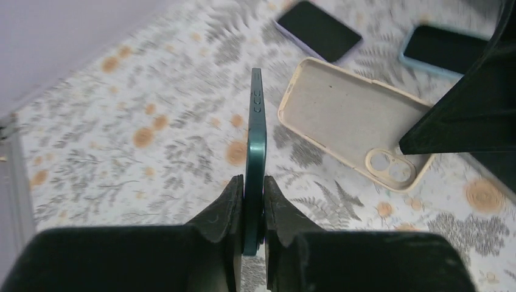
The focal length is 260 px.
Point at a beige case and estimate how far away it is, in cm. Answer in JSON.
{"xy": [352, 114], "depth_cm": 25.4}
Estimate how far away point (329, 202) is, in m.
0.36
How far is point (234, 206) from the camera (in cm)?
9.7
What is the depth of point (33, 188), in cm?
48.6
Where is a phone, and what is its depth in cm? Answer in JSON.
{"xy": [441, 50], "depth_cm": 37.1}
